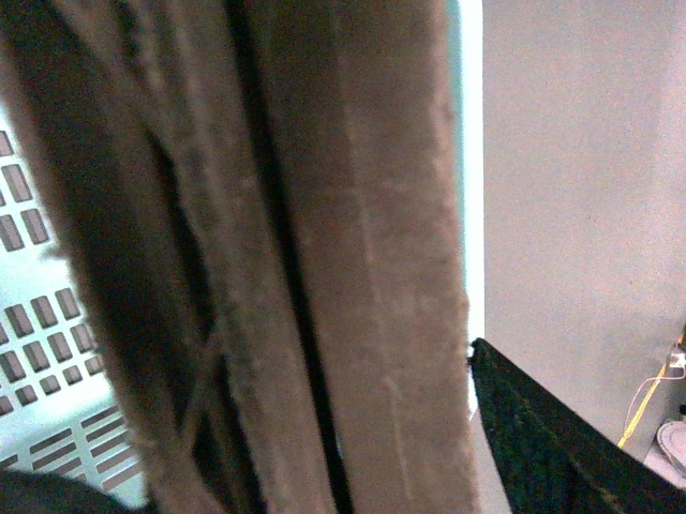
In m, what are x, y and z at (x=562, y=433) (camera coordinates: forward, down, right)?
(0.069, 0.028, 0.036)

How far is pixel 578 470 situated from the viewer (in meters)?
0.06

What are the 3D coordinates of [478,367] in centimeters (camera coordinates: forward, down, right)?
(9.1, 2.2, 2.9)

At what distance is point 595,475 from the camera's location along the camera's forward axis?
6.2cm

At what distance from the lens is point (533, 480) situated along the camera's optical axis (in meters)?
0.07

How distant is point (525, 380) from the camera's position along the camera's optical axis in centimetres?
8.0

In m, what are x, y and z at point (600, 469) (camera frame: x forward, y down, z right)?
(0.063, 0.031, 0.038)

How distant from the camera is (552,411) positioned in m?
0.07

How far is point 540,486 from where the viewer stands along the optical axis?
0.07m

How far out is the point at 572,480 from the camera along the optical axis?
0.06 m

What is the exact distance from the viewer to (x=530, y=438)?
75 mm

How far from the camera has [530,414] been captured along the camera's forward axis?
2.93 inches
